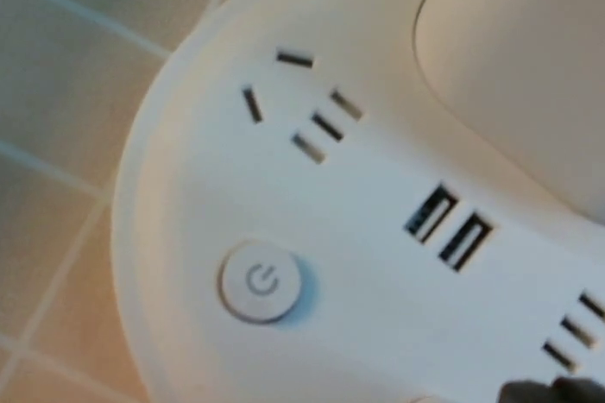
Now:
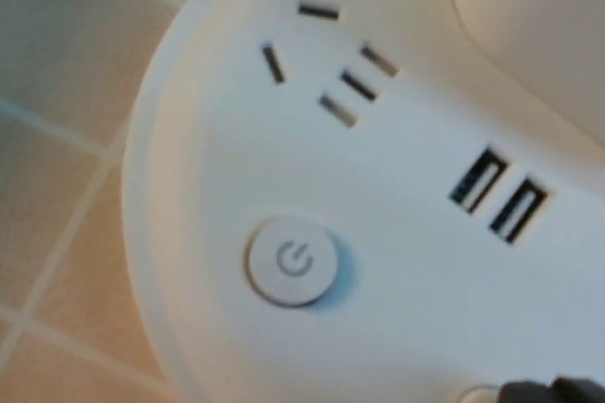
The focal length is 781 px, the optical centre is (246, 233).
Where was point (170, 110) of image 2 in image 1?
[157, 154]
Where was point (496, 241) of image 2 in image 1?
[444, 268]
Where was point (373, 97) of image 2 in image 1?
[340, 137]
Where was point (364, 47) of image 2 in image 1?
[334, 92]
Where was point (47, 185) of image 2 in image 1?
[45, 223]
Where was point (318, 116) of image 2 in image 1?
[290, 153]
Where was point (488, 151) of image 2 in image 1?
[441, 188]
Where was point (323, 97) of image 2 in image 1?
[295, 136]
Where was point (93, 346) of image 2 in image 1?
[86, 371]
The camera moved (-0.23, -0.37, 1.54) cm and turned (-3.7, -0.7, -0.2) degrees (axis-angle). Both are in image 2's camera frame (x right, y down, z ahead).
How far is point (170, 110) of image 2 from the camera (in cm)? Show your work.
In image 1: (157, 154)
Lens distortion: small
Corrected for the turn = (157, 154) rotated by (3.7, 0.7, 0.2) degrees = (166, 102)
Parallax in y = 102 - 110 = -8 px, too small to triangulate
Depth ≈ 13.7 cm
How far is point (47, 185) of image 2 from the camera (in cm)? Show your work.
In image 1: (45, 223)
Lens distortion: small
Corrected for the turn = (45, 223) rotated by (3.7, 0.7, 0.2) degrees = (55, 172)
Parallax in y = 172 - 185 = -13 px
Pixels from centre = 172 - 233 = -61 px
Depth = (focal length · move down - pixels from centre · move ahead) / parallax = (781 · (-0.37) - (-61) · 1.54) / (-13) = (-288.97 - (-93.94)) / (-13) = -195.03 / (-13) = 15.0 cm
